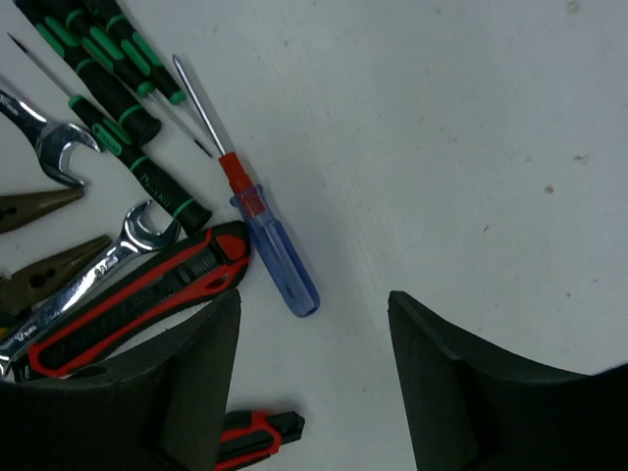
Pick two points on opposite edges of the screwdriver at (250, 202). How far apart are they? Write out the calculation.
Actual span ≈ 16.1 cm
Edges: (173, 61), (311, 313)
Span in the image = √((311 − 173)² + (313 − 61)²) = 287 px
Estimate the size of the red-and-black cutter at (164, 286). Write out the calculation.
Actual span ≈ 15.4 cm
Edges: (14, 368), (250, 241)
Span in the image = √((250 − 14)² + (368 − 241)²) = 268 px
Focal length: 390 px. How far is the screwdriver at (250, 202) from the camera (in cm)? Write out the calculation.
Depth = focal length × actual span ÷ span in the image = 390 × 16.1 ÷ 287 = 21.9 cm
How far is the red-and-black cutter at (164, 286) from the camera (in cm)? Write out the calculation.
Depth = focal length × actual span ÷ span in the image = 390 × 15.4 ÷ 268 = 22.4 cm
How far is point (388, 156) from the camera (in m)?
0.229
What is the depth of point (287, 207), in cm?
22.9
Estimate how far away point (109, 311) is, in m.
0.216
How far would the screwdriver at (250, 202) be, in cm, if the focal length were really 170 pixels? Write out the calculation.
Depth = focal length × actual span ÷ span in the image = 170 × 16.1 ÷ 287 = 9.5 cm
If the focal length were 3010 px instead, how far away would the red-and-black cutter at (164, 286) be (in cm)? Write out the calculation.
Depth = focal length × actual span ÷ span in the image = 3010 × 15.4 ÷ 268 = 173.0 cm
